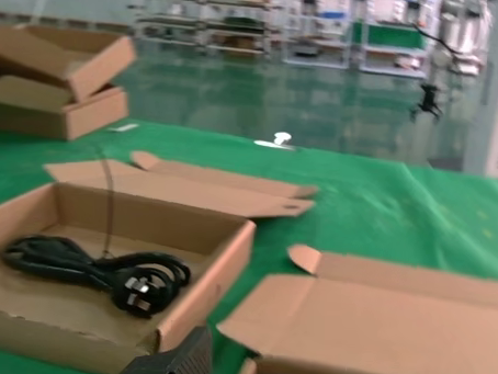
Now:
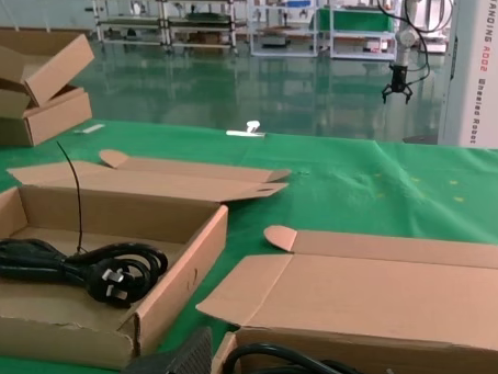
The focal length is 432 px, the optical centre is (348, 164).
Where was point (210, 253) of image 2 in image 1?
[233, 269]
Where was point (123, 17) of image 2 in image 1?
[162, 16]
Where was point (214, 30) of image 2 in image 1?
[248, 35]
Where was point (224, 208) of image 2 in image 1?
[250, 224]
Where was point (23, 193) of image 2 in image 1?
[57, 190]
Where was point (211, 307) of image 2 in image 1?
[231, 329]
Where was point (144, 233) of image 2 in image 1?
[169, 240]
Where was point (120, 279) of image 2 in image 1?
[143, 289]
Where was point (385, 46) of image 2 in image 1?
[416, 63]
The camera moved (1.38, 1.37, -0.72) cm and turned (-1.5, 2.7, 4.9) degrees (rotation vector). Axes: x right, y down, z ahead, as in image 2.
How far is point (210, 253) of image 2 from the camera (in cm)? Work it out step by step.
In image 1: (233, 269)
Lens distortion: small
Corrected for the turn = (233, 269) rotated by (1.5, -2.7, -4.9) degrees = (221, 269)
Shift in y = 269 − 253 = 16 px
Pixels from centre = 269 − 164 = 105 px
Depth = (focal length × move down − pixels from centre × move ahead) ÷ shift = (432 × 1.37 − 105 × (-0.72)) ÷ 16 = (591.84 − (-75.6)) ÷ 16 = 667.44 ÷ 16 = 41.7 cm
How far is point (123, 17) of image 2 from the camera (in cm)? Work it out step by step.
In image 1: (162, 16)
Lens distortion: small
Corrected for the turn = (162, 16) rotated by (1.5, -2.7, -4.9) degrees = (123, 18)
Shift in y = 18 − 17 = 1 px, too small to triangulate
Depth by eye ≈ 538.4 cm
